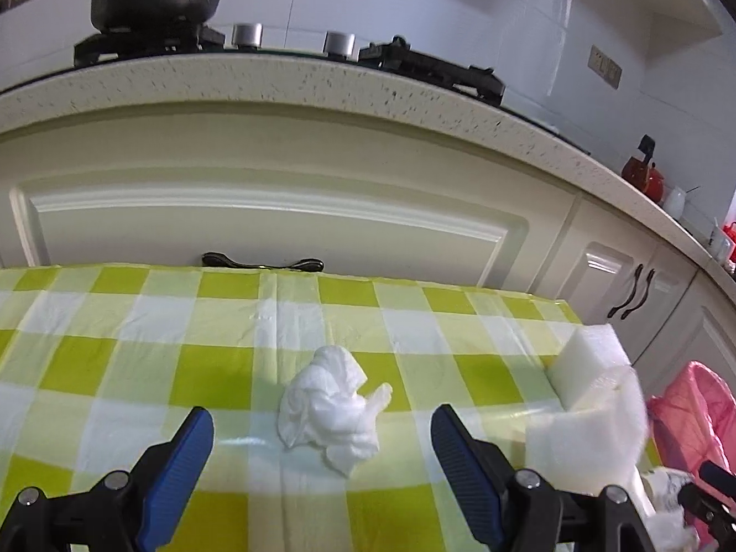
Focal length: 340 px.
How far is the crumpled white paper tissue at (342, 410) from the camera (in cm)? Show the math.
True span ≈ 5.5 cm
Edge pixels: (288, 384), (376, 427)
Apparent span = √((376 − 288)² + (427 − 384)²) = 98 px
Distance = focal length × true span ÷ apparent span = 340 × 5.5 ÷ 98 = 19.1 cm
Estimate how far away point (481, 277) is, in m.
0.400
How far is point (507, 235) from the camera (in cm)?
36.2
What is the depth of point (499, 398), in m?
0.256
